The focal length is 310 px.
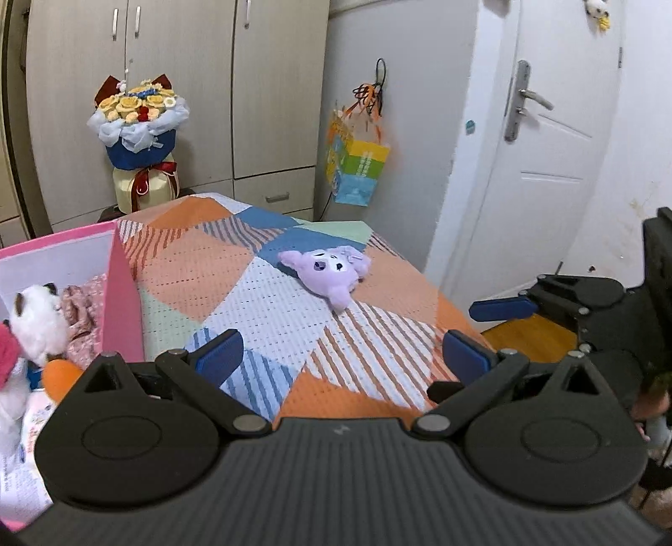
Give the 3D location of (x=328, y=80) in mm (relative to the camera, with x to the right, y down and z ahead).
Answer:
(-40, -672, 1054)

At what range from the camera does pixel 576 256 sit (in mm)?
1193

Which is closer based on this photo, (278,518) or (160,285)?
(278,518)

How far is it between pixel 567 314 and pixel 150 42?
3.560 feet

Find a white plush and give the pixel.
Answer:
[38,324]

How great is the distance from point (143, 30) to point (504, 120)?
1.03 m

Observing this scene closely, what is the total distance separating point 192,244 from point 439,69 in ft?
2.10

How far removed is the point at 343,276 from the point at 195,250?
0.19m

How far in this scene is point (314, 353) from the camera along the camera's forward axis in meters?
0.30

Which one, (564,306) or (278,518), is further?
(564,306)

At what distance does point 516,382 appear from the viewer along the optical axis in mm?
75

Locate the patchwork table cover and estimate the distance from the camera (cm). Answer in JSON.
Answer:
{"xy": [269, 303], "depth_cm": 35.3}

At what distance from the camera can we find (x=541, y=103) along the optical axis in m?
0.60

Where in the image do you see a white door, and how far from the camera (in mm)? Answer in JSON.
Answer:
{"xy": [546, 160], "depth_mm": 789}

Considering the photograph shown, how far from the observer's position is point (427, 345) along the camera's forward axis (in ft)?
1.05

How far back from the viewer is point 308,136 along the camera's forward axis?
113.0 centimetres

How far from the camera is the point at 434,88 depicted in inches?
25.23

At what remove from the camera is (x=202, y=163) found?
3.130 feet

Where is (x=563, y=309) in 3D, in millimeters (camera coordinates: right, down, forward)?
(156, 36, 176)

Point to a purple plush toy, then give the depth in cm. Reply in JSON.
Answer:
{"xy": [332, 273], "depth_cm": 35.2}

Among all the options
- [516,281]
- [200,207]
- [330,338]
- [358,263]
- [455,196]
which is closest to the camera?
[330,338]
